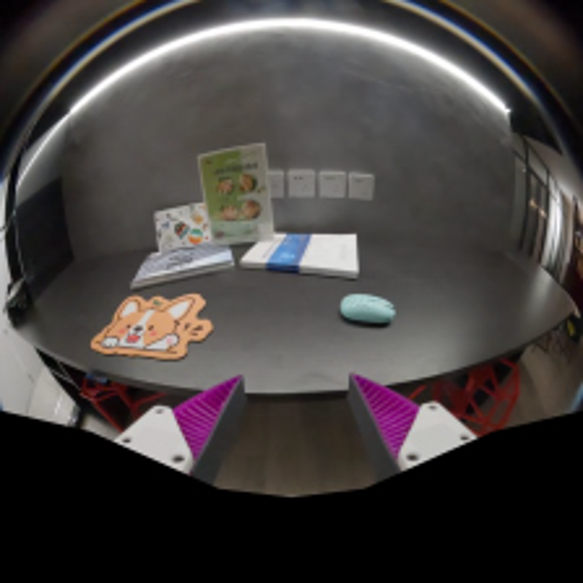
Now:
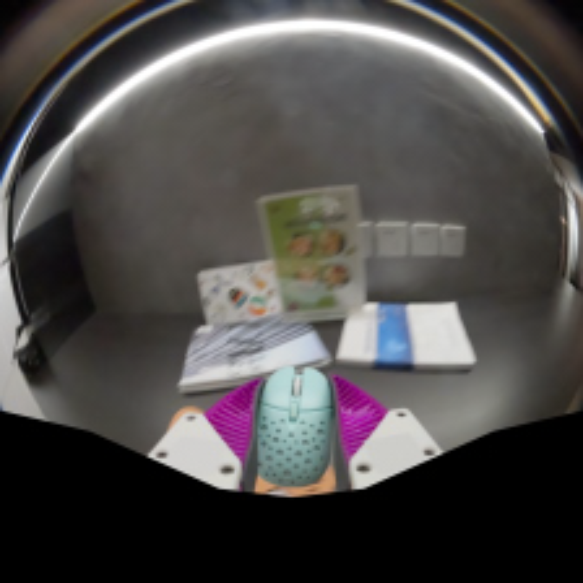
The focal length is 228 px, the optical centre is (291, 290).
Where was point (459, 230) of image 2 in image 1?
[365, 178]
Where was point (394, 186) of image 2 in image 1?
[303, 143]
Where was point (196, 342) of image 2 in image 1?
[148, 261]
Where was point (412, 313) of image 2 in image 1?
[313, 239]
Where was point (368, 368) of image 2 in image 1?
[263, 270]
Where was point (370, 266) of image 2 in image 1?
[283, 205]
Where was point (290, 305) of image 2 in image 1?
[217, 234]
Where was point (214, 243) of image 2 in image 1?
[168, 191]
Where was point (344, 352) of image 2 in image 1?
[245, 259]
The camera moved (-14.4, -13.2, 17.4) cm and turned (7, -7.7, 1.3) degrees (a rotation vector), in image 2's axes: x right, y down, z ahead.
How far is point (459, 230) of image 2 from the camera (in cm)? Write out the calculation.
Same point in image 1: (365, 178)
Lens distortion: too large to triangulate
Depth ≈ 50.3 cm
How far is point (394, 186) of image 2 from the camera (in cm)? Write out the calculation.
Same point in image 1: (303, 143)
Lens distortion: too large to triangulate
Depth ≈ 49.2 cm
